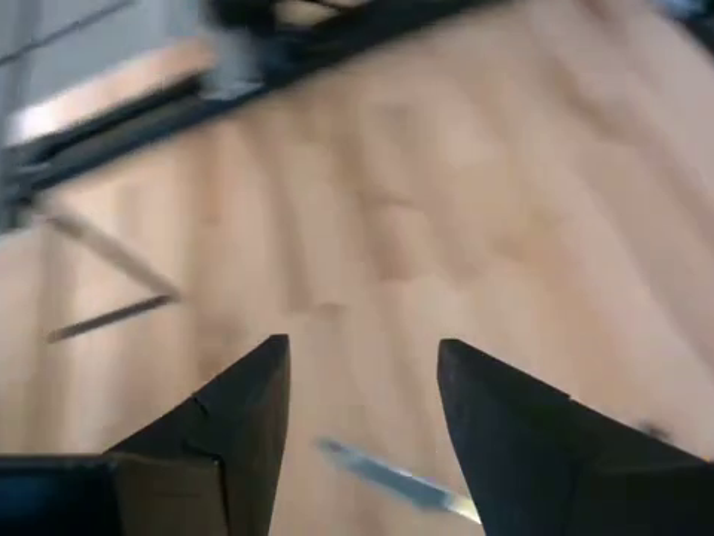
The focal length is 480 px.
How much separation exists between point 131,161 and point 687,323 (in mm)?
568

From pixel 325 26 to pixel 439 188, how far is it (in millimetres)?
268

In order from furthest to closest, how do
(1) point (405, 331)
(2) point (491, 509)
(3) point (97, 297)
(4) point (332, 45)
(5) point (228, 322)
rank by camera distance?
(4) point (332, 45) > (3) point (97, 297) > (5) point (228, 322) > (1) point (405, 331) > (2) point (491, 509)

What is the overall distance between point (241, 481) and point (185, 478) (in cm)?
2.1

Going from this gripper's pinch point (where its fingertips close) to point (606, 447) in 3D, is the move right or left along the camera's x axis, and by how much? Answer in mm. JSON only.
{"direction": "right", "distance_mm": 29}

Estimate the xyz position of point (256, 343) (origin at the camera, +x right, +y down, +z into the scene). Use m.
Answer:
(-0.088, 0.065, 0.412)

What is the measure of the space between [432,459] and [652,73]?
0.382 metres

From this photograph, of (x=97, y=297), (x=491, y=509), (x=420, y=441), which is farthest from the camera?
(x=97, y=297)

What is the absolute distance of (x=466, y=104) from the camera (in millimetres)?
476

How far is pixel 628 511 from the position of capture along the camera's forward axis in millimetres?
52

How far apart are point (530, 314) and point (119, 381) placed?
358 mm

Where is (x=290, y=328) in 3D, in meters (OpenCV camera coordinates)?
(-0.058, 0.052, 0.410)

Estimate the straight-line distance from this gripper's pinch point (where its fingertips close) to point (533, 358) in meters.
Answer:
0.276

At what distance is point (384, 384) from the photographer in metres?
0.369

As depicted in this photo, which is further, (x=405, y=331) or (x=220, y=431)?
(x=405, y=331)

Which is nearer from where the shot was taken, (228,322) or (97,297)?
(228,322)

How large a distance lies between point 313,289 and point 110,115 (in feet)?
1.267

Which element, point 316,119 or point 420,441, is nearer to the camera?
point 420,441

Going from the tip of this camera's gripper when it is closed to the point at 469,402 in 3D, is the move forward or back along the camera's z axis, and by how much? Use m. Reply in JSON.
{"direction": "back", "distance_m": 0.020}

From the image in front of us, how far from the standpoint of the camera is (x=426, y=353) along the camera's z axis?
37.3cm

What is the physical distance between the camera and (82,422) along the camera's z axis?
1.361ft

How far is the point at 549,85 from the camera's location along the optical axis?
0.462 meters

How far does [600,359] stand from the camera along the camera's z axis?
343mm

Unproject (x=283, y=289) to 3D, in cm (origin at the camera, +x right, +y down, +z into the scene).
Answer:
(-6.7, 1.9, 43.0)

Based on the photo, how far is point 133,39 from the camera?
2.309 meters

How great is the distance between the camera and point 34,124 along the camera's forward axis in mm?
645

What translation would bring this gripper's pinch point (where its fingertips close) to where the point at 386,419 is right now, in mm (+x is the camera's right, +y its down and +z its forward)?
(19, 91, 248)
